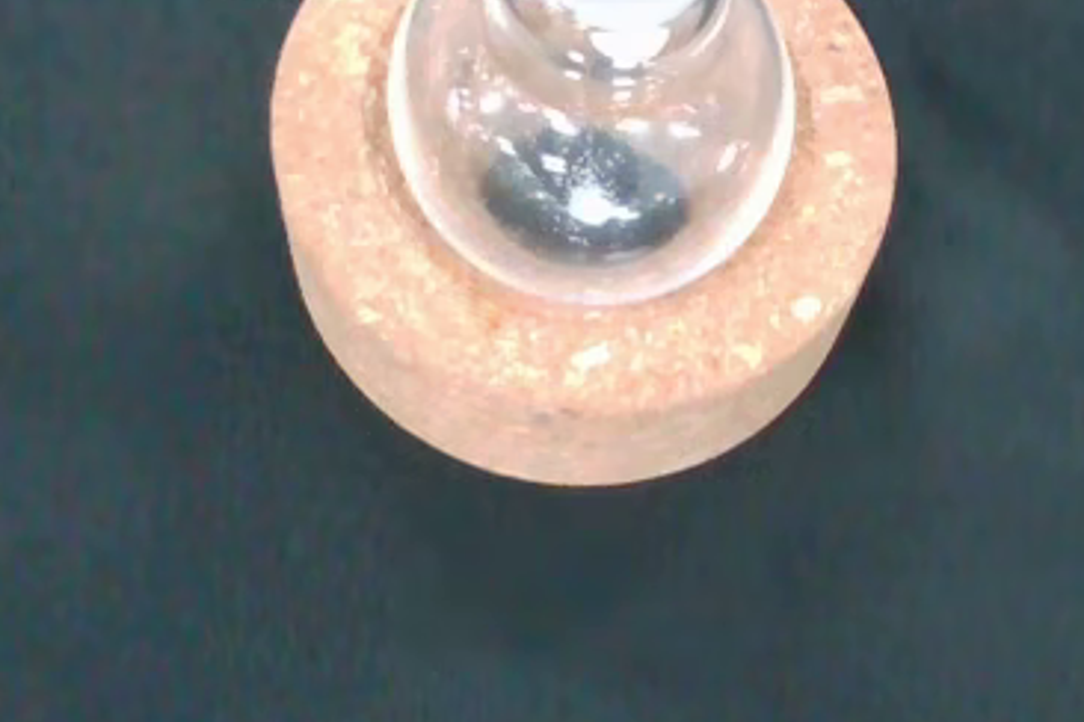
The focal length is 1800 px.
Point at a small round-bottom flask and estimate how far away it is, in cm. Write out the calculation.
Position in the image: (590, 72)
Endpoints: (407, 14), (768, 14)
Apparent size = 768 - 407 = 361 px
Real size ≈ 4.3 cm
Distance from the camera = focal length · real size / apparent size = 1800 · 4.3 / 361 = 21.4 cm
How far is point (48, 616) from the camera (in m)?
0.22
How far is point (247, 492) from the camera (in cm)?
23.3
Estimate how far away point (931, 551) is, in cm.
24.6
